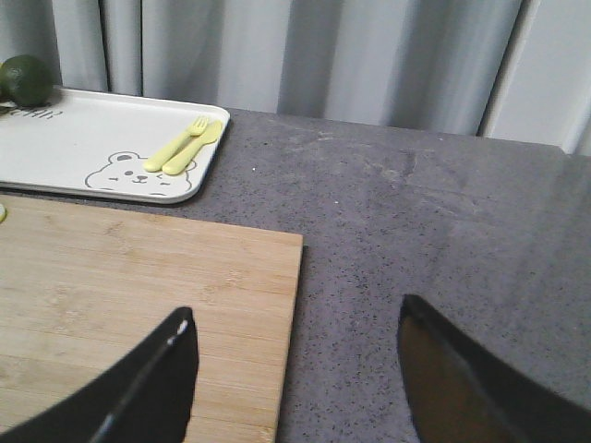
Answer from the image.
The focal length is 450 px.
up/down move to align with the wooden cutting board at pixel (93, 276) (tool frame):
down: 0.11 m
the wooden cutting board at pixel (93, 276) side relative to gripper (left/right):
left
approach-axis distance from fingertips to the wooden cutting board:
0.23 m
